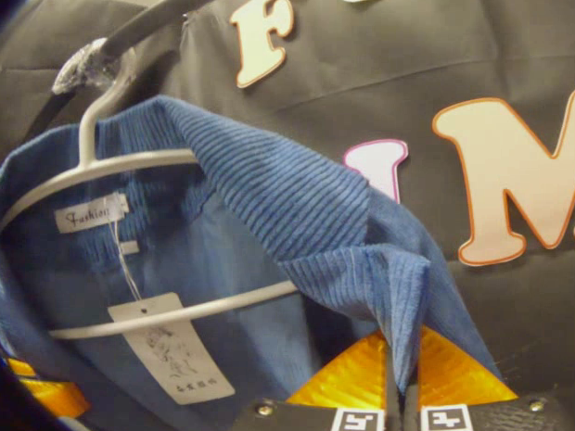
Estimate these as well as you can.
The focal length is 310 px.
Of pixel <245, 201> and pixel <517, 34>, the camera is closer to pixel <245, 201>.
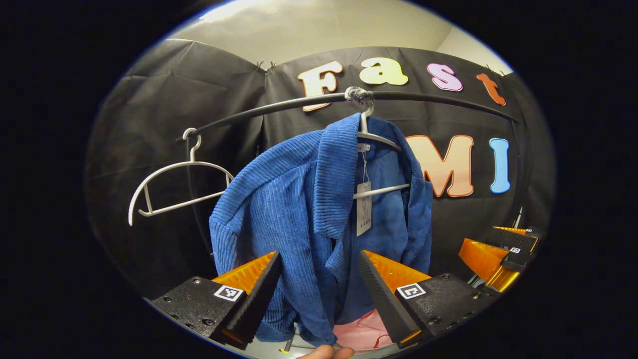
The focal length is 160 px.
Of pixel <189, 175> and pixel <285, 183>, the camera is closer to pixel <285, 183>.
